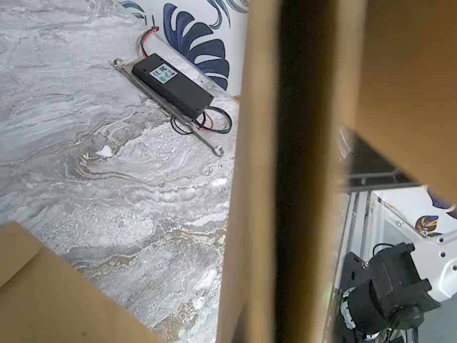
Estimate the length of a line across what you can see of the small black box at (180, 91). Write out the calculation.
True size ≈ 14.0 cm
Edge pixels: (140, 61), (204, 109)
Size in the image = sqrt((204 - 140)^2 + (109 - 61)^2) = 80 px
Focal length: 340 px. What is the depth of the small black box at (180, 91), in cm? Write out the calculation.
Distance = focal length * true size / size in the image = 340 * 14.0 / 80 = 59.5 cm
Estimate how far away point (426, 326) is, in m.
0.609
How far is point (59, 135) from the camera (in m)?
0.462
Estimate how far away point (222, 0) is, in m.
0.722
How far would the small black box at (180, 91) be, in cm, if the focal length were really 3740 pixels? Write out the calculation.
Distance = focal length * true size / size in the image = 3740 * 14.0 / 80 = 654.5 cm
